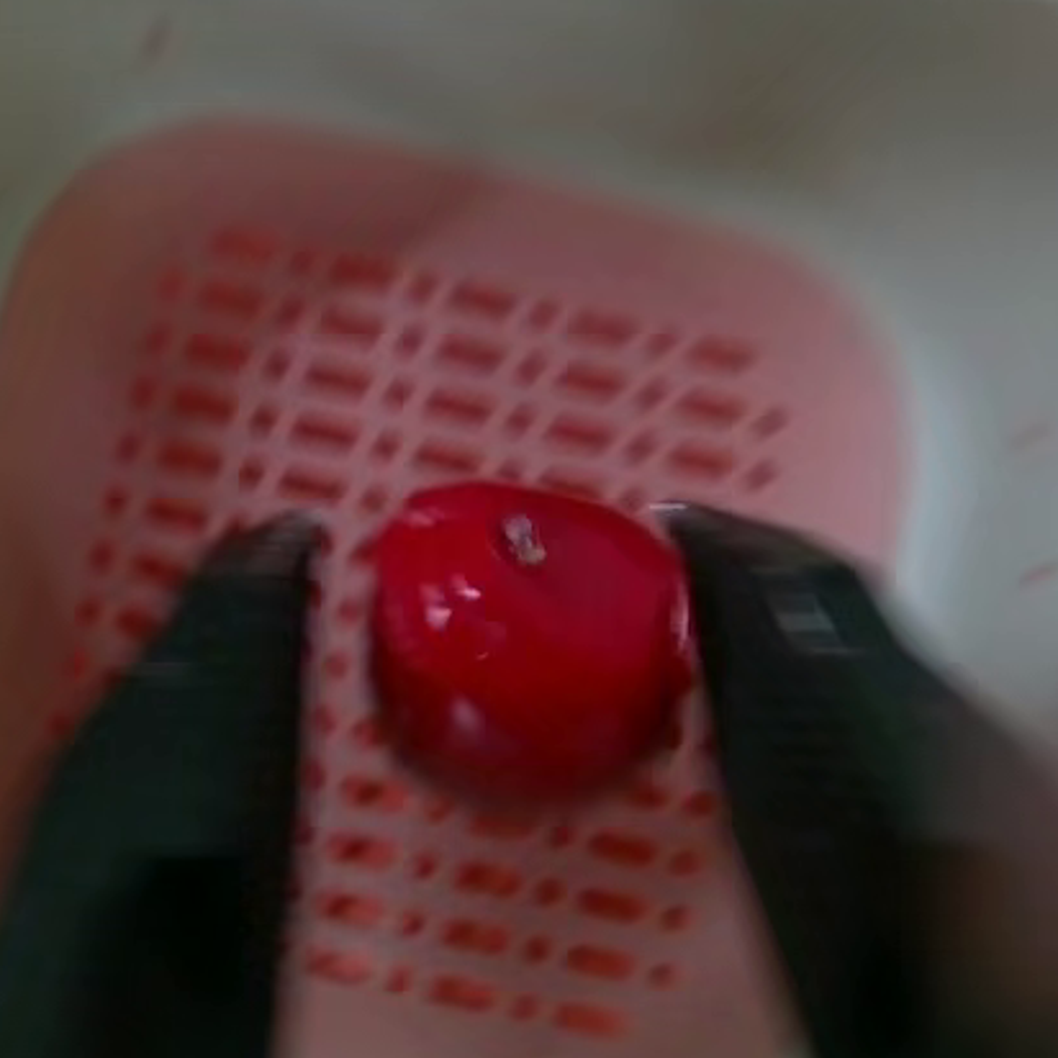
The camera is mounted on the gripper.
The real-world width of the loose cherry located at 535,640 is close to 1 in.
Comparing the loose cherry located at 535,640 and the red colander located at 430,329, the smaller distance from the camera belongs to the loose cherry.
